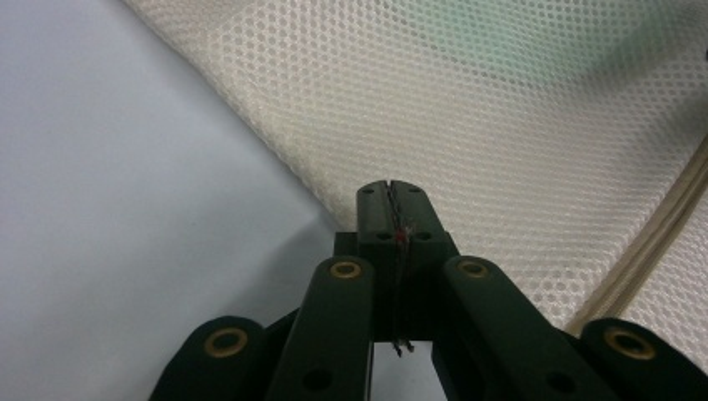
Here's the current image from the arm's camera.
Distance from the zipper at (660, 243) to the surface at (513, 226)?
It comes to 5.9cm.
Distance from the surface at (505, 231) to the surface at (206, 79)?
It comes to 12.7cm.
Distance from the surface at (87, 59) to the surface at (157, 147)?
It comes to 5.2cm.
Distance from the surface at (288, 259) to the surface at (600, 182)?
It comes to 12.8cm.
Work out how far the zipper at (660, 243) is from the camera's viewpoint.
The zipper at (660, 243) sits about 13.8cm away.
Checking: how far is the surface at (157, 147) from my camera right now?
13.1cm from the camera.
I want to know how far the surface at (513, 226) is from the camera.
Close to 13.4cm.
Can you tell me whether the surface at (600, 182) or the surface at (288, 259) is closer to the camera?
Pretty sure it's the surface at (288, 259).
